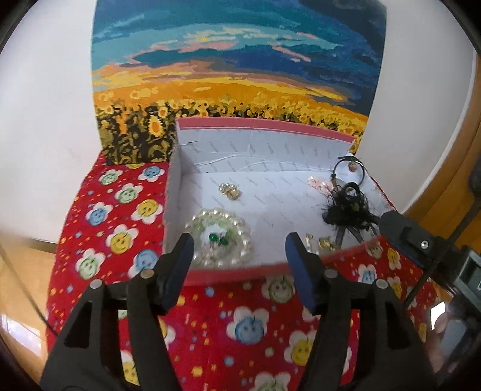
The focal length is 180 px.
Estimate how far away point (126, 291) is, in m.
0.064
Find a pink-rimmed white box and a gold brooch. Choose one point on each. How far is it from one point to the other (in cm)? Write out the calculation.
Pink-rimmed white box: pixel (265, 128), depth ≈ 22.7 cm
Gold brooch: pixel (230, 191), depth ≈ 24.1 cm
Difference in the image plane ≈ 9.3 cm
Depth difference = 24.1 − 22.7 = 1.4 cm
Straight-line distance = √(difference in the image plane² + depth difference²) = √(9.3² + 1.4²) = 9.4 cm
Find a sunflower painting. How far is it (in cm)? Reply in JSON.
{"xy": [234, 75], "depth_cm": 21.5}
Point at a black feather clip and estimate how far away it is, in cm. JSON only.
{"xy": [349, 210], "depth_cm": 19.7}
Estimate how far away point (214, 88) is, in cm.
22.3
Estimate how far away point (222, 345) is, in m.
0.119
